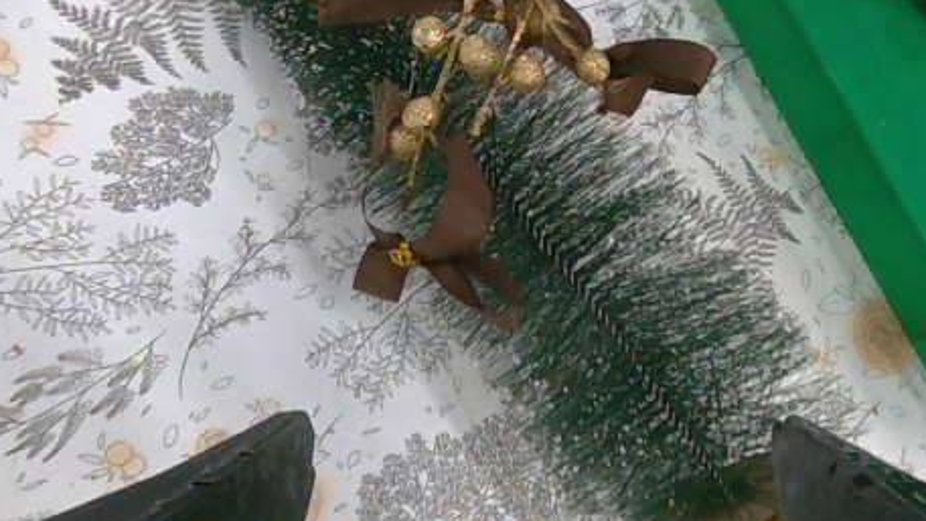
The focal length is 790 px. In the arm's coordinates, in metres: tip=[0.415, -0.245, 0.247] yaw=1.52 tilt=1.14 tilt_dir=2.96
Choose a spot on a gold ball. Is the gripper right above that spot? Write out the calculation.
Gold ball: pixel (430, 35)
Spot straight below the gripper: (406, 491)
Offset right in the picture ≈ -0.012 m (measured parallel to the ground, though from here the point appears right of the landing spot)
Offset up in the picture ≈ 0.157 m
Picture right, in the arm's axes = (cos(yaw), sin(yaw)) = (cos(1.52), sin(1.52)) = (0.051, 0.999)
Picture up, in the arm's axes = (-sin(yaw), cos(yaw)) = (-0.999, 0.051)
Move = offset right × picture right + offset up × picture up = -0.012 × (0.051, 0.999) + 0.157 × (-0.999, 0.051) = (-0.157, -0.004) m
New position = tip + move = (0.415, -0.245) + (-0.157, -0.004) = (0.258, -0.249) m
Distance to move = √((-0.157)² + (-0.004)²) = 0.157 m
Lined up (within 0.02 m)? 0.157 ≥ 0.02, so no
